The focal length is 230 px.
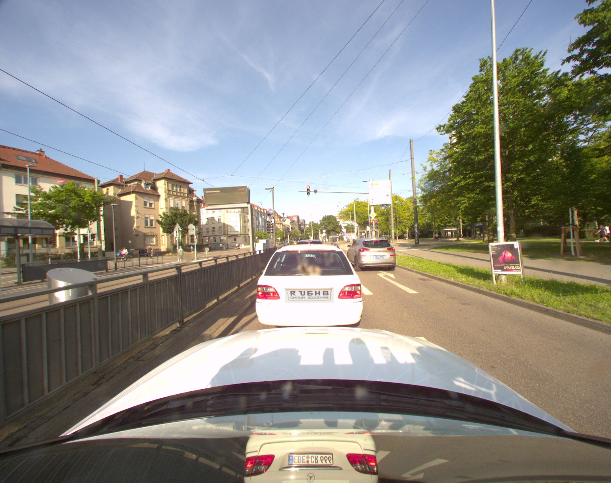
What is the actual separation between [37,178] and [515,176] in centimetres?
5465

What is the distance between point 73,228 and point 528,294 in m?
42.3

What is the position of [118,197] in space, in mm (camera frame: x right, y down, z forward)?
(-38241, -8332, 45782)

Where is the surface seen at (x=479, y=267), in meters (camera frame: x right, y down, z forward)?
(6.74, 1.05, 9.06)

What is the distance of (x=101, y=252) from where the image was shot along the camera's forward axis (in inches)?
1245

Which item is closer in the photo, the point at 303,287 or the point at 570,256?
the point at 303,287

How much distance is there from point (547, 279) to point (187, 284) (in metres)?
8.79

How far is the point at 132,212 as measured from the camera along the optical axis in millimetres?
44065

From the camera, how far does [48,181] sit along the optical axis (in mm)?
33583

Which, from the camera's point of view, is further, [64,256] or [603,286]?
[64,256]

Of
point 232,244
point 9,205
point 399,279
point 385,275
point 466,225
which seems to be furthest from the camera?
point 232,244

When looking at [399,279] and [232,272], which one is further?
[399,279]

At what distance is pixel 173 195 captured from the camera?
4880 centimetres

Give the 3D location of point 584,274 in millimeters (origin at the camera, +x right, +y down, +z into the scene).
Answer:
(8045, 1001, 6688)

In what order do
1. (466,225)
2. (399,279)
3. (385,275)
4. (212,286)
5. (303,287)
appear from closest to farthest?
(303,287) < (212,286) < (399,279) < (385,275) < (466,225)

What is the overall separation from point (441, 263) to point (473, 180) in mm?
6871

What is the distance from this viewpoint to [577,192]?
34.7 ft

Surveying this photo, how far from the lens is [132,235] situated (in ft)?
145

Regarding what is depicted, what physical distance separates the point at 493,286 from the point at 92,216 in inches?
1631

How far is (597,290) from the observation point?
4.95 metres

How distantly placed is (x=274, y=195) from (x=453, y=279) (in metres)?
10.3

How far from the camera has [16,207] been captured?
30781 mm

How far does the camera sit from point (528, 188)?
1352cm
